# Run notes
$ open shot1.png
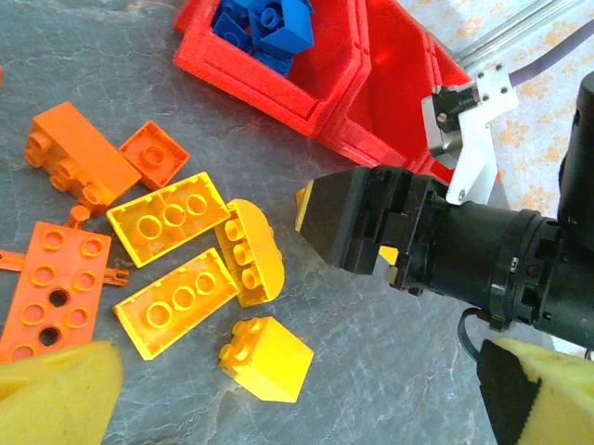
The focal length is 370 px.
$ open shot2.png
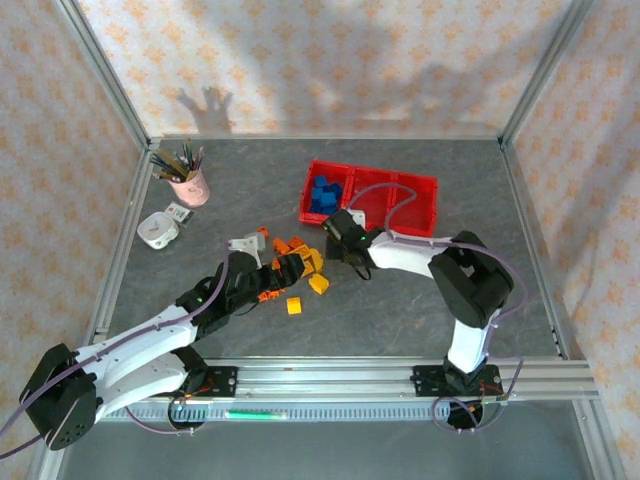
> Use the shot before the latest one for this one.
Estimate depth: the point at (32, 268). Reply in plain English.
15 centimetres.
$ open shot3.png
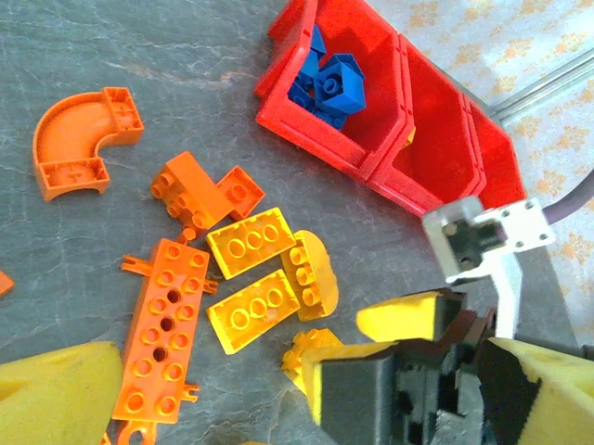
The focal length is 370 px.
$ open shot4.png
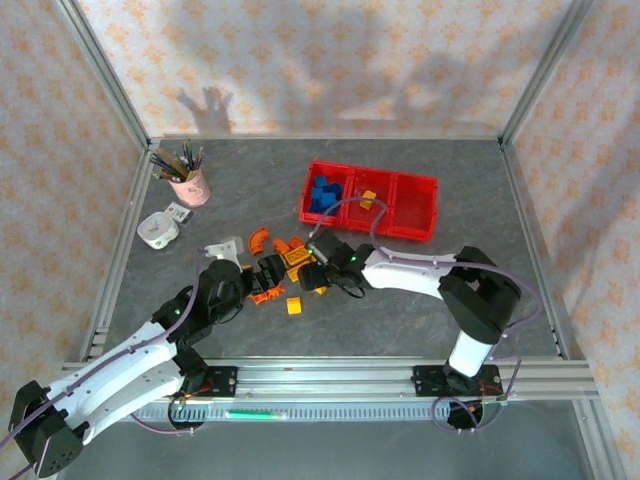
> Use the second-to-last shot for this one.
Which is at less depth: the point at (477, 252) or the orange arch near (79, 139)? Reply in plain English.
It's the point at (477, 252).
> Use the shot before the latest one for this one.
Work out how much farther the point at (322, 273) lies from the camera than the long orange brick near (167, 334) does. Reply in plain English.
It's 7 centimetres deeper.
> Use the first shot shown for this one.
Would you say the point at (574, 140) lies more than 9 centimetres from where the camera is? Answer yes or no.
yes
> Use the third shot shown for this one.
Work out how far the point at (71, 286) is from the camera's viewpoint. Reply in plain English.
Maybe 19 centimetres.
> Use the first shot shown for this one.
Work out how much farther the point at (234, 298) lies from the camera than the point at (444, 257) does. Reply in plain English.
4 centimetres, approximately.
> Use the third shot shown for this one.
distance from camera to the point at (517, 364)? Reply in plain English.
It's roughly 8 centimetres from the lens.
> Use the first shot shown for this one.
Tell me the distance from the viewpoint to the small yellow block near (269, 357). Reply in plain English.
About 20 centimetres from the camera.
